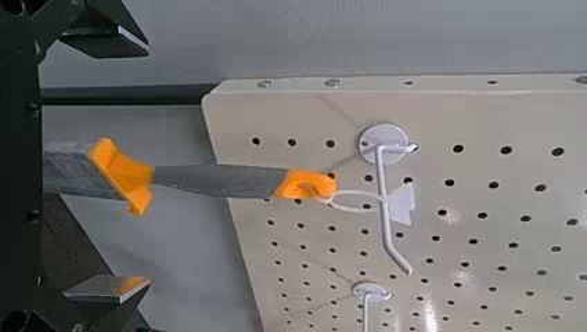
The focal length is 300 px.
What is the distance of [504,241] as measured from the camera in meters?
0.236

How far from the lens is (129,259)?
0.434 metres

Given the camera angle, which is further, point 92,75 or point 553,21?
point 92,75

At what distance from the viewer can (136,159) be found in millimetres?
311

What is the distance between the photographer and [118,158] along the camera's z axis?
7.45 inches

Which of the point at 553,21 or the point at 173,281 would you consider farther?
the point at 173,281

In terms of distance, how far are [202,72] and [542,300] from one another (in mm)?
351

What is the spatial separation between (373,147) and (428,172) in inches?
1.79

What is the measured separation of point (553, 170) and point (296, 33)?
19.3cm

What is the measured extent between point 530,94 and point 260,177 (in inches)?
6.46

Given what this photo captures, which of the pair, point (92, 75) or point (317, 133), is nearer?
point (317, 133)

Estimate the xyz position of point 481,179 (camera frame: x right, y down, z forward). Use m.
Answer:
(0.131, 0.007, 0.210)

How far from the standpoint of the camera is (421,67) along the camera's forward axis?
200 millimetres

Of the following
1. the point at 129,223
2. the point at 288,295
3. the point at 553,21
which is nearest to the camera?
the point at 553,21

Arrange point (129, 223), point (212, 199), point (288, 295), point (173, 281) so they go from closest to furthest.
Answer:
point (212, 199) → point (288, 295) → point (129, 223) → point (173, 281)

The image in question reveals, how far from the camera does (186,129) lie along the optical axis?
275 mm

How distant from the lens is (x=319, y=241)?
0.927 feet

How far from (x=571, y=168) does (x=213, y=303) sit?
447 mm

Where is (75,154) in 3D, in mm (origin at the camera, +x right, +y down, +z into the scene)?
(-130, -9, 177)

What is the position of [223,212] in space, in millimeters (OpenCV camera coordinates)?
(-79, 47, 329)

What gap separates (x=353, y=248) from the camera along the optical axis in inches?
10.91

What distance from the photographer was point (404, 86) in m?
0.195

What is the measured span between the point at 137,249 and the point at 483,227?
41.2cm
